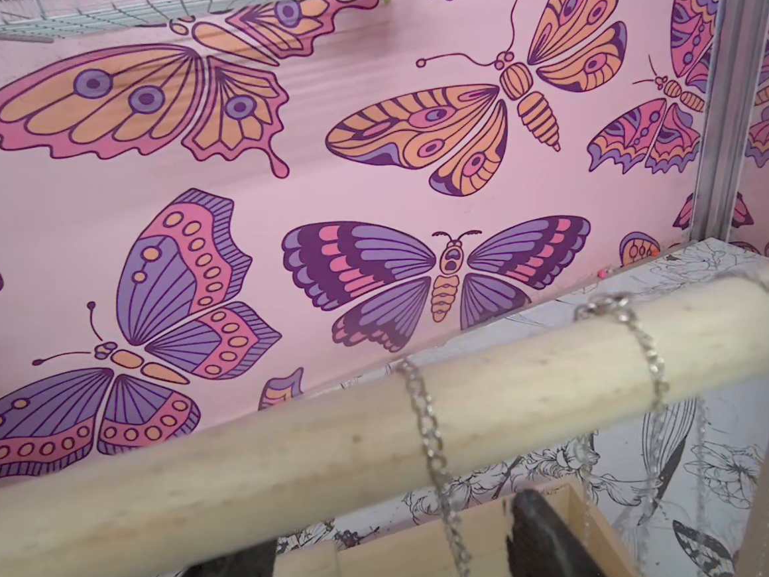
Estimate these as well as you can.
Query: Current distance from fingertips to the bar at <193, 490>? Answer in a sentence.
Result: The gap from the gripper tips to the bar at <193, 490> is around 4.6 centimetres.
